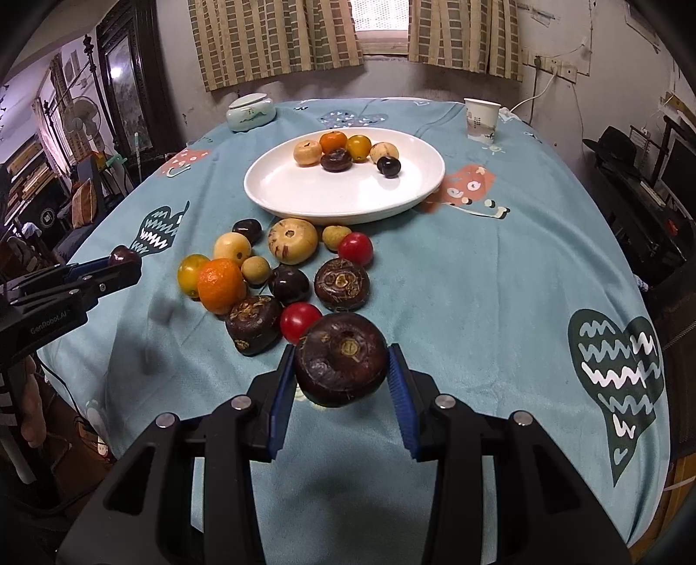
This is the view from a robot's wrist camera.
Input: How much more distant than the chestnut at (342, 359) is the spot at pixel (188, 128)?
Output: Around 121.0 cm deeper.
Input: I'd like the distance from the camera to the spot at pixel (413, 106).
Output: About 55.1 cm.
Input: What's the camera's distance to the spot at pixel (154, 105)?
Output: Looks like 102.0 cm.
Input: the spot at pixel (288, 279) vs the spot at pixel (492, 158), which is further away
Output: It would be the spot at pixel (492, 158).
